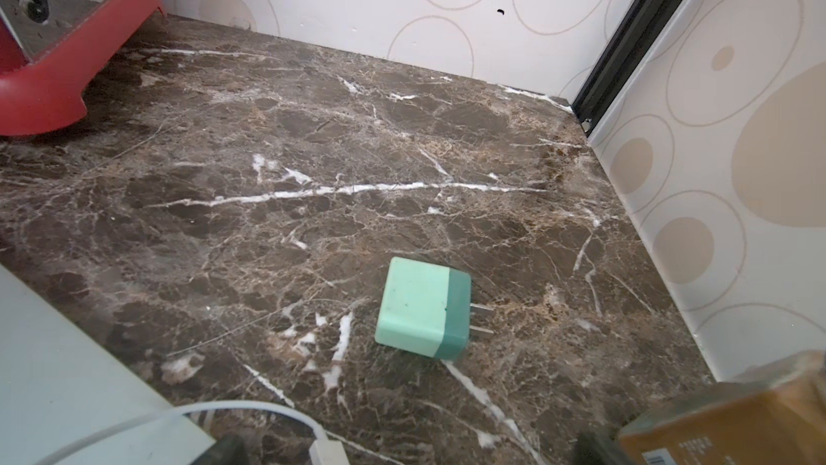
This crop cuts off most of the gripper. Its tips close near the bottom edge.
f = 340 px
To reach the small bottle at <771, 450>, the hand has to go right.
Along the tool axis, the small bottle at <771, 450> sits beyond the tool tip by 1.3 cm.
